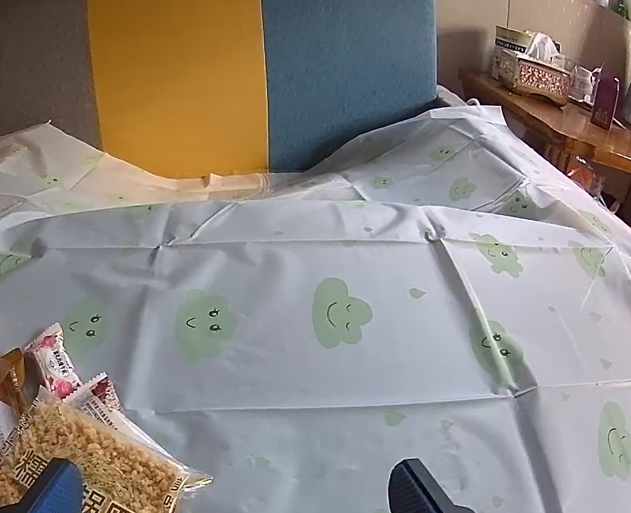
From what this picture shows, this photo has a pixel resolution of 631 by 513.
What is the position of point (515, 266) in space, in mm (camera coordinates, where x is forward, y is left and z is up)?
(375, -195, -1)

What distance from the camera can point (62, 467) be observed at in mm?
85

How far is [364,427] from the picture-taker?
0.234m

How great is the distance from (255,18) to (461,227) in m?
0.643

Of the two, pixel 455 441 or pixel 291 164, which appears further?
pixel 291 164

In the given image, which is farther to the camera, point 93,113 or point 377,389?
point 93,113

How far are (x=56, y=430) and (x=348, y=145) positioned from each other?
2.598 ft

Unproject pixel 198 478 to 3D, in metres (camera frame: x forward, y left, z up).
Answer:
(0.190, 0.059, -0.115)

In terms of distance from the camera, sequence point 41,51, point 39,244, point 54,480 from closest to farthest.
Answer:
point 54,480 < point 39,244 < point 41,51

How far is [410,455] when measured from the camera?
221 millimetres

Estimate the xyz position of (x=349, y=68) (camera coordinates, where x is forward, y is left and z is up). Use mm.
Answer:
(835, -86, 402)

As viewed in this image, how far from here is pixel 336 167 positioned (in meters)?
0.867

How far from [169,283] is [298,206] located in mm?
159

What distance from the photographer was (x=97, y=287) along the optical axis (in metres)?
0.310

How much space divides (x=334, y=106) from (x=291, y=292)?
0.651 m

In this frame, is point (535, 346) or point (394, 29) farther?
point (394, 29)

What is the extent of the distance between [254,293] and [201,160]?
65.6cm

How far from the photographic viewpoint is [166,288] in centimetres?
31.5

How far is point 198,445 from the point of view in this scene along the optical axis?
21.3cm

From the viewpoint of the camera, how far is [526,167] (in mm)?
611

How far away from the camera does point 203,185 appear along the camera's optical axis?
84.0 centimetres

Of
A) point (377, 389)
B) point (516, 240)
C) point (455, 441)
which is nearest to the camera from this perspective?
point (455, 441)

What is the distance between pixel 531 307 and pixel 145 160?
2.710 ft
